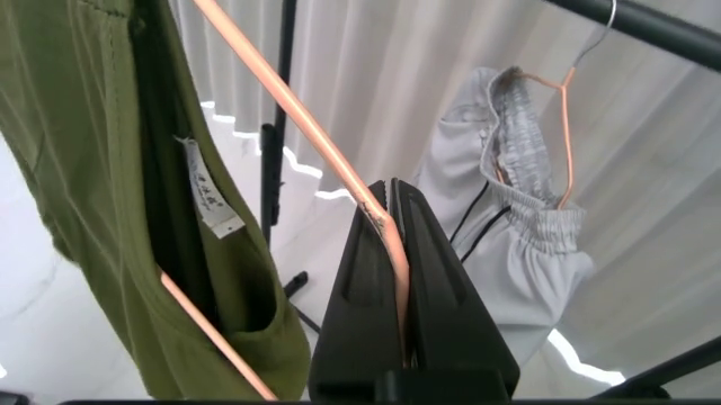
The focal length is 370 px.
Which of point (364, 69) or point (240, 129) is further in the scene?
point (240, 129)

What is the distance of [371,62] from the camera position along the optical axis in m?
1.212

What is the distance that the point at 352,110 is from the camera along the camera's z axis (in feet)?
4.503

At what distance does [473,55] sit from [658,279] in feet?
2.735

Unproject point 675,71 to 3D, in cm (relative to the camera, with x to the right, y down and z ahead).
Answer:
(68.1, -27.8, 75.6)

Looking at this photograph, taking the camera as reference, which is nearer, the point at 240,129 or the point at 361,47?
the point at 361,47

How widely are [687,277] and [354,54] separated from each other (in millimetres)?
1183

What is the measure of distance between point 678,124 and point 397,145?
0.791 metres

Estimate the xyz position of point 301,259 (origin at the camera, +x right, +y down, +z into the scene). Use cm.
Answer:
(-21.0, 22.1, 141.3)

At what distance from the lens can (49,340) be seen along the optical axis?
1.022 metres

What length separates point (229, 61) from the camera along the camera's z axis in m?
1.616

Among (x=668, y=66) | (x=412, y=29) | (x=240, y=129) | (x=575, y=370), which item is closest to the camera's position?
(x=668, y=66)

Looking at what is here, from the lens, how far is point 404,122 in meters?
1.265

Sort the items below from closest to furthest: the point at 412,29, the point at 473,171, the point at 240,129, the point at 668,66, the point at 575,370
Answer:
the point at 473,171 → the point at 668,66 → the point at 412,29 → the point at 575,370 → the point at 240,129

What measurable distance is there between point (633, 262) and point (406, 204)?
1231 millimetres

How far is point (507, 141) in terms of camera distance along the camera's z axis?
0.456m

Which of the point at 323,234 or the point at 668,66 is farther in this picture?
the point at 323,234

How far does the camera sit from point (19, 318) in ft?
3.420

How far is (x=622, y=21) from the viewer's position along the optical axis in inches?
12.59

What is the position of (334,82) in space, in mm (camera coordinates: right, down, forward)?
(-79, -446, 1352)

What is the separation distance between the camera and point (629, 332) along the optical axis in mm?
1175

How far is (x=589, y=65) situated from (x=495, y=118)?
23.48 inches

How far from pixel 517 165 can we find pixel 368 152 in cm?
102.8
